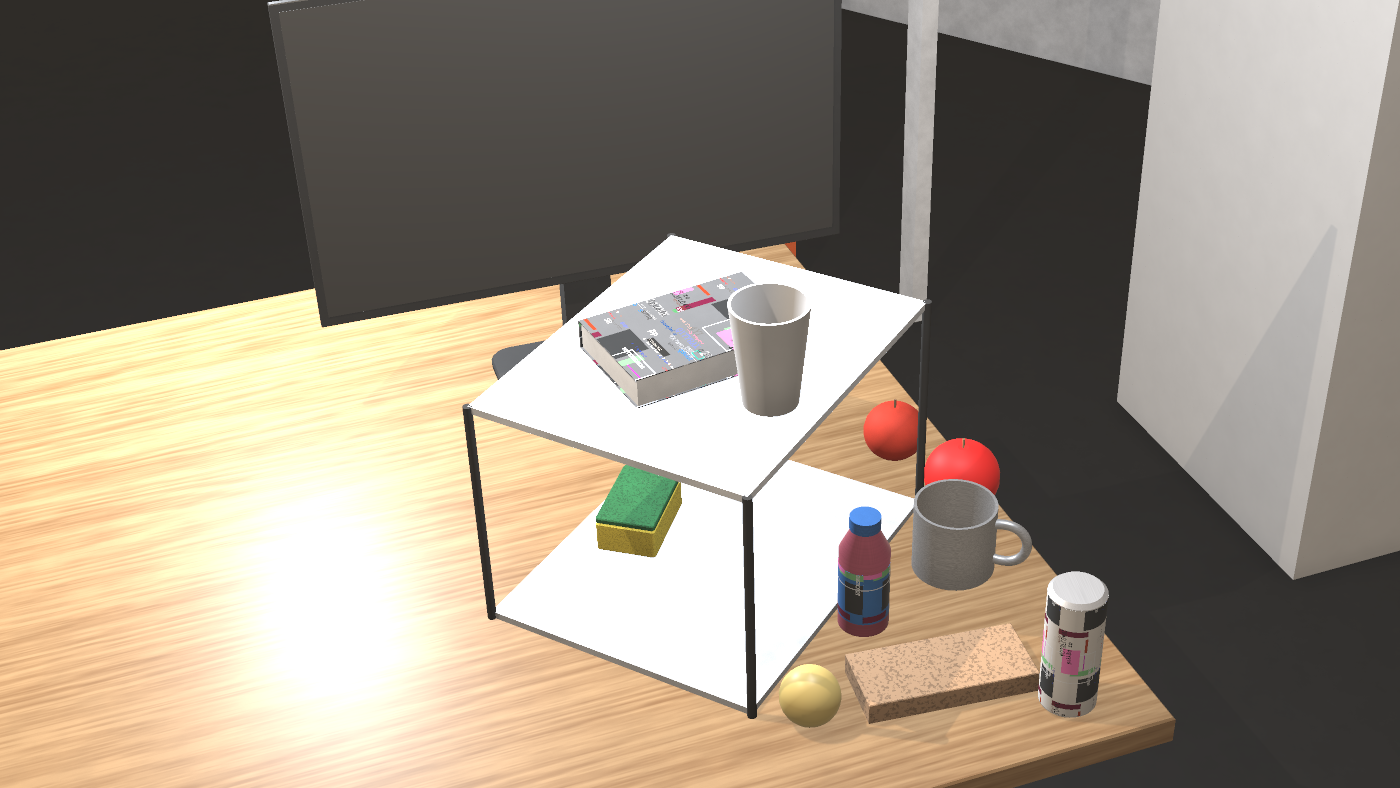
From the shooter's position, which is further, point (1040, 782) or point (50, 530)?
point (1040, 782)

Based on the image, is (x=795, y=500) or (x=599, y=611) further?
(x=795, y=500)

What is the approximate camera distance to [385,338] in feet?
7.571

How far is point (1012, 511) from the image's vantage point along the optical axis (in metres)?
3.347

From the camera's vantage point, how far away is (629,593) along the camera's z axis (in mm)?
1880

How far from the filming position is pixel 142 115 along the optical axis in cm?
482.7

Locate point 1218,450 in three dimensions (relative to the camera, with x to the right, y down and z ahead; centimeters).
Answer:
(90.1, 9.8, 330.1)

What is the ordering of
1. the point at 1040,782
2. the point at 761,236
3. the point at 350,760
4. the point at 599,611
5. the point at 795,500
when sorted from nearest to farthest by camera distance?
the point at 350,760
the point at 599,611
the point at 795,500
the point at 761,236
the point at 1040,782

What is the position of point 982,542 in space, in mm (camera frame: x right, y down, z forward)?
(276, 145, 1855)

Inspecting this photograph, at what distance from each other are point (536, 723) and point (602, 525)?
0.822ft

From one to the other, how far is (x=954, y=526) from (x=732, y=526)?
0.228 m

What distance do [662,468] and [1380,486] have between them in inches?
73.62

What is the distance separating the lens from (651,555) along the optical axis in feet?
6.306

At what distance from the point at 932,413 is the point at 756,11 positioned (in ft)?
5.522

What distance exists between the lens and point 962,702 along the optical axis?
174.0 cm

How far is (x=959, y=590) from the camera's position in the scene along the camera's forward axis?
188.0 centimetres

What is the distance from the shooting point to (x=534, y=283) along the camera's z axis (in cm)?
212.6
